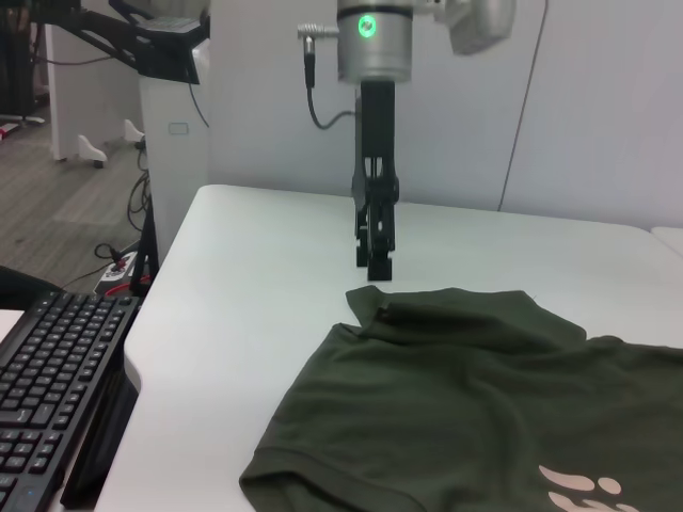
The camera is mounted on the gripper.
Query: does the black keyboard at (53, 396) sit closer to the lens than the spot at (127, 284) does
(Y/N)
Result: Y
